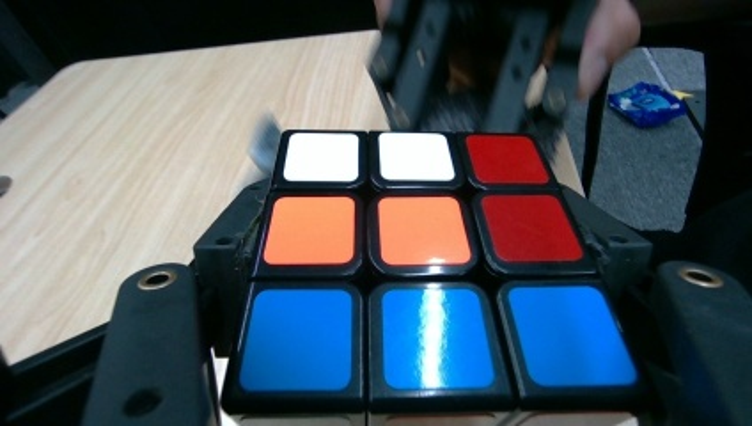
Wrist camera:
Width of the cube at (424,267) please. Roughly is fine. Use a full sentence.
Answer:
The physical width of the cube at (424,267) comes out to 2 cm.
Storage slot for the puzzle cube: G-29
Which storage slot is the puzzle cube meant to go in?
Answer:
The puzzle cube is meant to go in slot G-29.
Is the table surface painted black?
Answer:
No, the table has a light wood-grain surface.
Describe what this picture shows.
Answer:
A close-up view shows a colourful puzzle cube held between black gripper parts, with a light wooden table, a blurred dark device and part of a hand behind it.
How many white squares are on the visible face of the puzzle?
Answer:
There are two white squares on that face.
